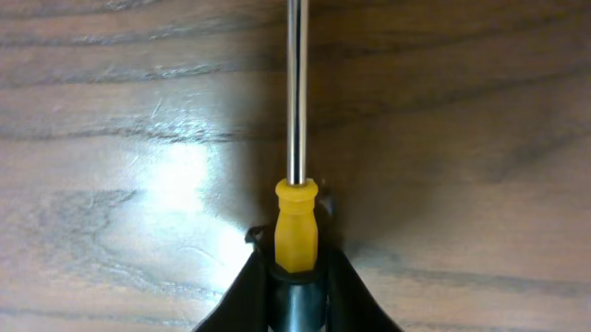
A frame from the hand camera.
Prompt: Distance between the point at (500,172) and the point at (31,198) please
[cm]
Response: 14 cm

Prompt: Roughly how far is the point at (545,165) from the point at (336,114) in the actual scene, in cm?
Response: 6 cm

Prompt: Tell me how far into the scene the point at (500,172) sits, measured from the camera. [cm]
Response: 8 cm

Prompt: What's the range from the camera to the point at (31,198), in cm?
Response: 9 cm

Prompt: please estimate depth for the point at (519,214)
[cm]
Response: 9 cm

